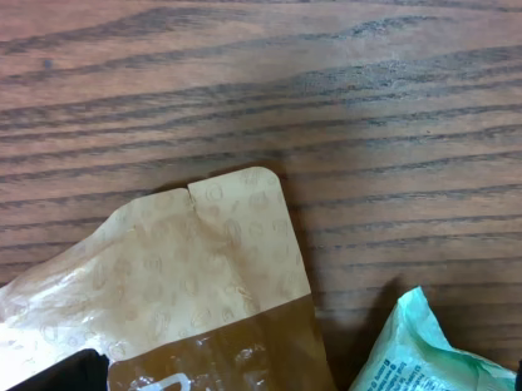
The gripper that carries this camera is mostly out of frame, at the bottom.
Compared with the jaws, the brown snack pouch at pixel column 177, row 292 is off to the left.
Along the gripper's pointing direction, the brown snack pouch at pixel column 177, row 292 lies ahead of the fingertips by 25 mm.
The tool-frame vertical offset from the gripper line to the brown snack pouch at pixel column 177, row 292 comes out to 5 mm up.
